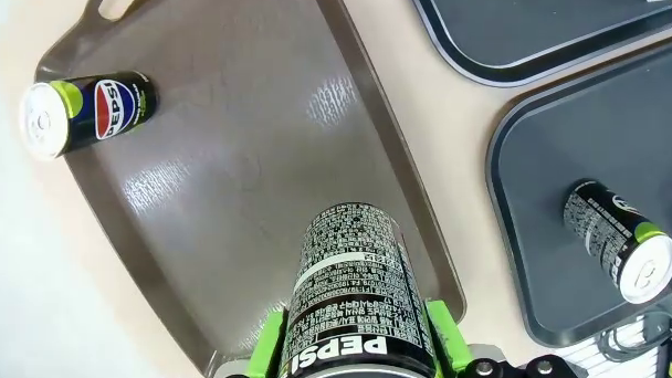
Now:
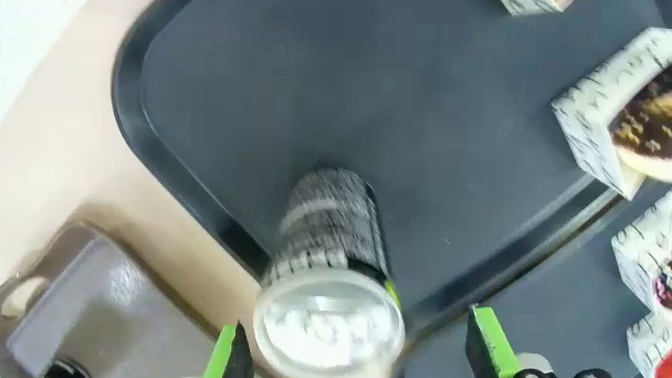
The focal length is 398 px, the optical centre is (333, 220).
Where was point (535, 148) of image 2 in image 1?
out of view
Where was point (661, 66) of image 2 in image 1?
out of view
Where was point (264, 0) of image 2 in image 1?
out of view
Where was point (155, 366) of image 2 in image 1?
[248, 85]
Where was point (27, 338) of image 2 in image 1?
[103, 52]
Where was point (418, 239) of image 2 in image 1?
[535, 5]
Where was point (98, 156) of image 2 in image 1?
out of view
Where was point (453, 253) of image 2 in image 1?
[559, 29]
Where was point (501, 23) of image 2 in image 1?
out of view
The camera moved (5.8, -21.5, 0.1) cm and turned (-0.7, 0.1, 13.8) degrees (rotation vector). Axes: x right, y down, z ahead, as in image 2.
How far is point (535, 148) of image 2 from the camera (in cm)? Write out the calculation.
Match in image 1: out of view, so can't triangulate
Depth ≈ 22.2 cm
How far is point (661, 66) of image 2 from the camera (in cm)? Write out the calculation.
Match in image 1: out of view, so can't triangulate
Depth ≈ 15.6 cm
